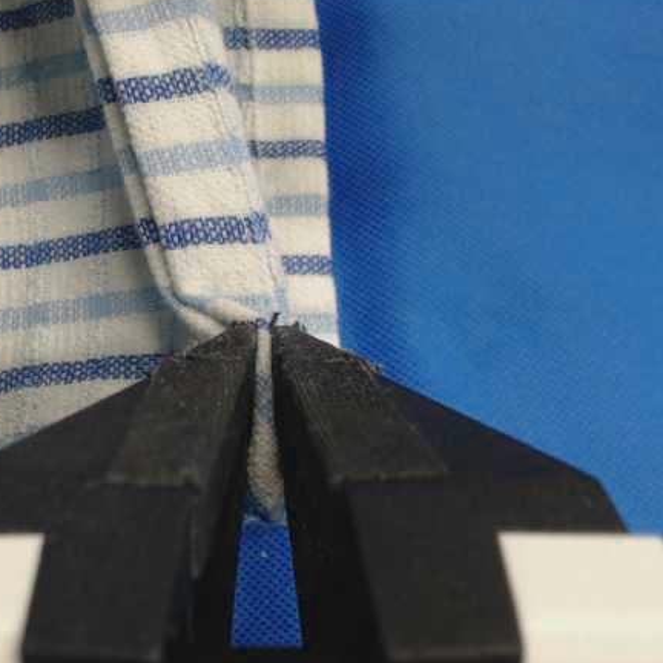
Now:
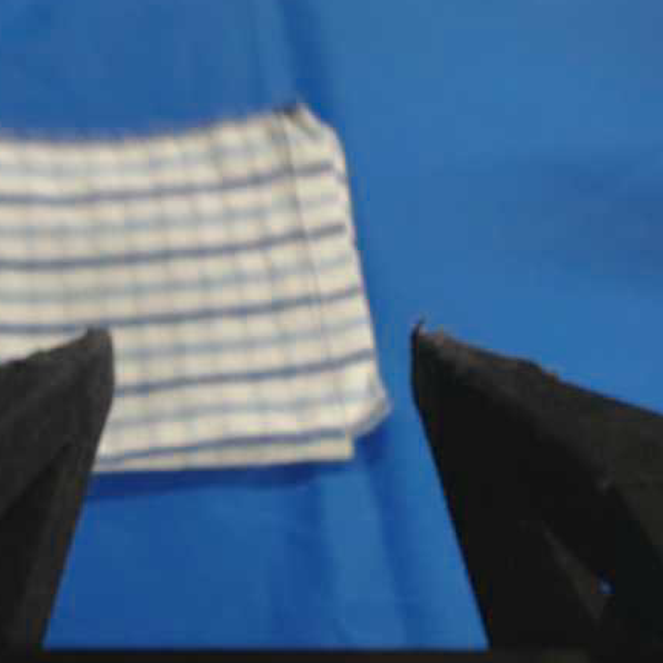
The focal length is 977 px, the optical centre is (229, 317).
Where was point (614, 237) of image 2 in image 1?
out of view
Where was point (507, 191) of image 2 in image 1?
[634, 3]
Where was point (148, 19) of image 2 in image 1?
out of view
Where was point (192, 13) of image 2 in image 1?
out of view
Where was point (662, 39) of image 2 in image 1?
out of view
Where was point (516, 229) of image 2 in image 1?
[649, 74]
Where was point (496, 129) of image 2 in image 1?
out of view
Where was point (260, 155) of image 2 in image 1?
out of view
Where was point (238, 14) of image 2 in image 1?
out of view
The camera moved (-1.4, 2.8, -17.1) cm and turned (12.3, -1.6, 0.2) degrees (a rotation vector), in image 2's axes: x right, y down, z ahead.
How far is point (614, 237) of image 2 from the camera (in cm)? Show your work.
Same point in image 1: out of view, so can't triangulate
Depth by eye: about 40.2 cm
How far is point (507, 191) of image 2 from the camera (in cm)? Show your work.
Same point in image 1: (634, 3)
Lens distortion: small
Without the rotation = (634, 3) rotated by (-12.3, 1.6, -0.2) degrees = (647, 219)
Parallax in x = 647 - 507 = 140 px
Pixels from centre = 647 - 229 = 418 px
Depth = (focal length * move right - pixels from centre * move ahead) / parallax = (977 * (-1.4) - 418 * (-17.1)) / 140 = (-1367.8 - (-7147.8)) / 140 = 5780 / 140 = 41.3 cm
